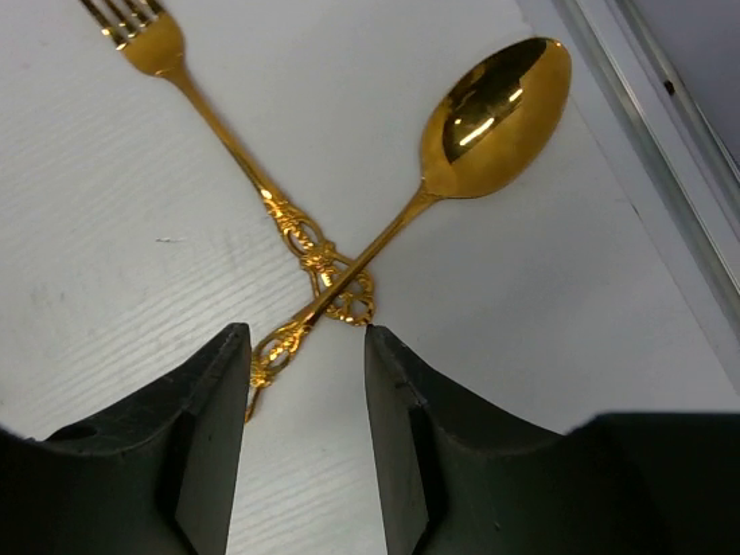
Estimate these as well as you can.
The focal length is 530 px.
**From the wrist camera, does the gold fork @ (135, 20) show up left or right of the gripper?**
left

**Could you tell me how far to the left or right the gold spoon @ (493, 122) is from the fingers? Measure in inches.**
2.7 right

